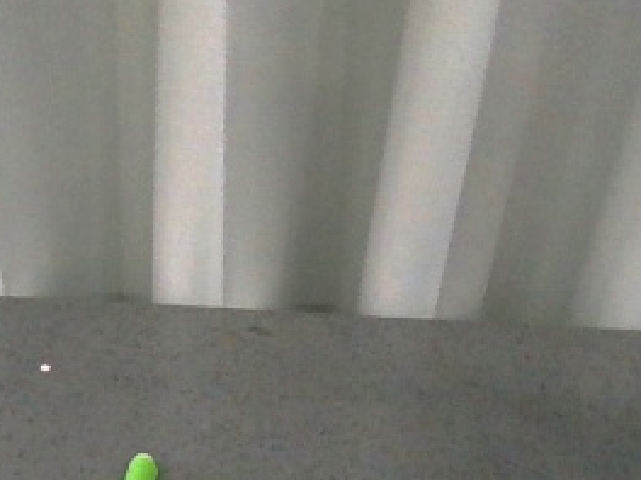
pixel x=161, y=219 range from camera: 65.5 cm
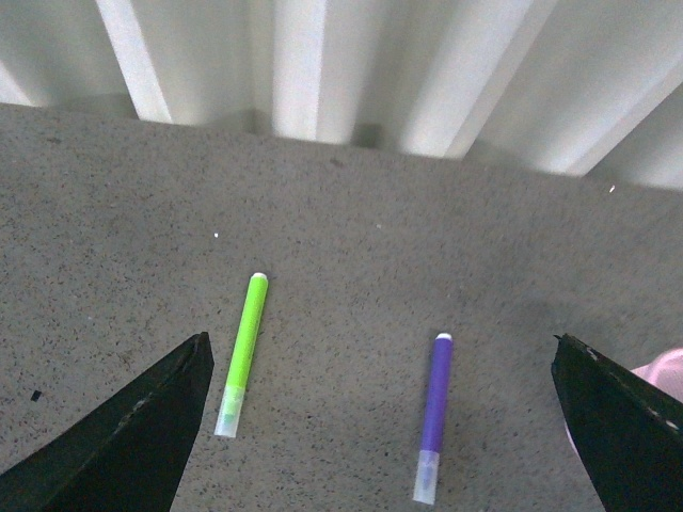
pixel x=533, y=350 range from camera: 39.2 cm
